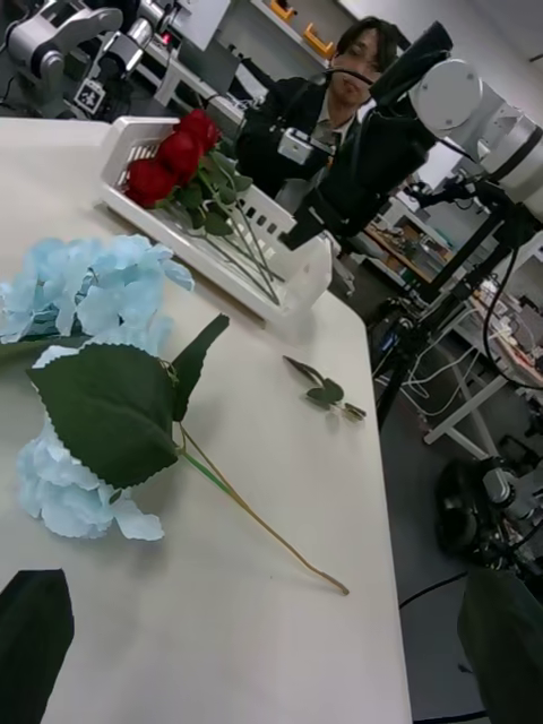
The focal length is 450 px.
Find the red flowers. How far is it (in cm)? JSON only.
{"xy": [170, 158], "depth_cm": 68.6}
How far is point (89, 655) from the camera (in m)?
0.242
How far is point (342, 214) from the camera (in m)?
0.573
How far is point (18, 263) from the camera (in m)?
0.439
